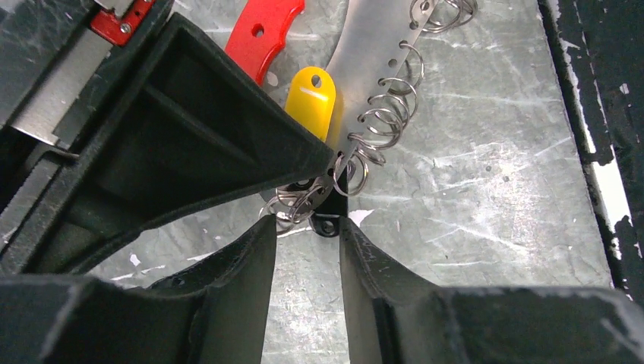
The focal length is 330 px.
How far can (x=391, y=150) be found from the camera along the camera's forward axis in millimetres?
171

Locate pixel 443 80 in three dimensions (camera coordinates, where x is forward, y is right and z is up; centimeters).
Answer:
(16.3, 6.1, 5.2)

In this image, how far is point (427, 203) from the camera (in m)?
0.17

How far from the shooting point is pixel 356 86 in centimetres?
17.1

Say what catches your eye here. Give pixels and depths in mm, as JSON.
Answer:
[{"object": "silvery perforated strip", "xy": [372, 57], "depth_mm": 168}, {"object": "red curved strip", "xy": [262, 34], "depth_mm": 174}, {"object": "yellow tag", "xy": [311, 92], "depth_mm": 151}]

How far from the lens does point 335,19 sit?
170mm

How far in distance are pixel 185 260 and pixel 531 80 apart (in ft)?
0.70

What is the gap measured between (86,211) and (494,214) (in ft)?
0.56

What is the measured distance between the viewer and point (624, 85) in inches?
5.84

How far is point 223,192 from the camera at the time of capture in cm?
11.8

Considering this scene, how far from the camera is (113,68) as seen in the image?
8.1 cm

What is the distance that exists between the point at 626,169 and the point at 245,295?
17.8 centimetres

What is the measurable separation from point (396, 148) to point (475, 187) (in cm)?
4.4

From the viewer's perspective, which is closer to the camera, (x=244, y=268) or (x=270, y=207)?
(x=244, y=268)

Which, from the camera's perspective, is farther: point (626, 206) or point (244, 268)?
point (626, 206)

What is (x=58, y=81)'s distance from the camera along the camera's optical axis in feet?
0.25

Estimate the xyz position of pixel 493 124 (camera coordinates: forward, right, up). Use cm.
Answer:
(16.1, 8.5, 2.9)

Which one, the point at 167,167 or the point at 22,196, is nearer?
the point at 22,196
